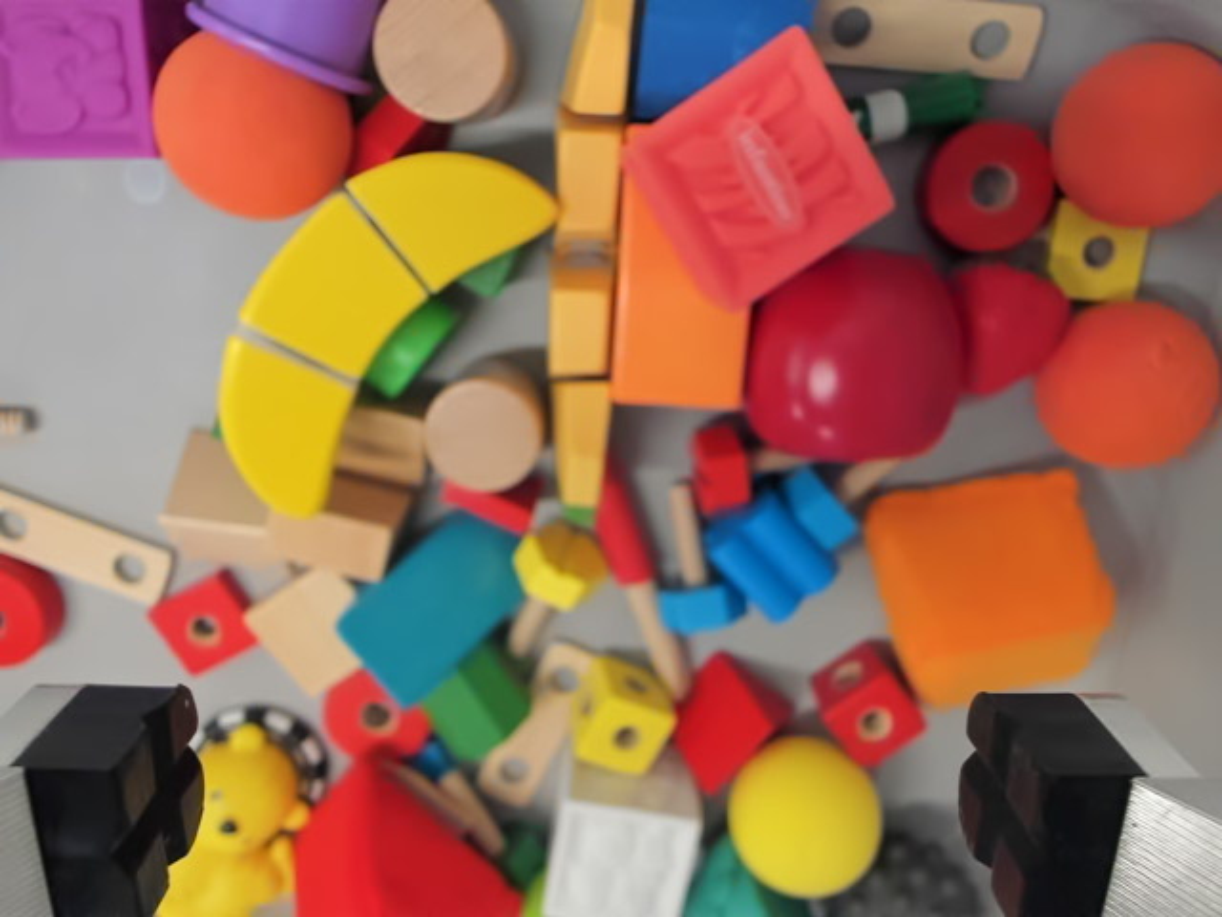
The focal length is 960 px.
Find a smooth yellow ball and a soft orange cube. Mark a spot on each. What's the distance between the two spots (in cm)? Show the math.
Smooth yellow ball: pixel (804, 803), depth ≈ 38.7 cm
Soft orange cube: pixel (999, 597), depth ≈ 36.6 cm
Difference in the image plane ≈ 11.0 cm
Depth difference = 38.7 - 36.6 = 2.1 cm
Distance = sqrt(difference in the image plane^2 + depth difference^2) = sqrt(11.0^2 + 2.1^2) = 11.2 cm
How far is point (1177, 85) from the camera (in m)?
0.31
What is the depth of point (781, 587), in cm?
37.6
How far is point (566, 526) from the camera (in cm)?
40.0
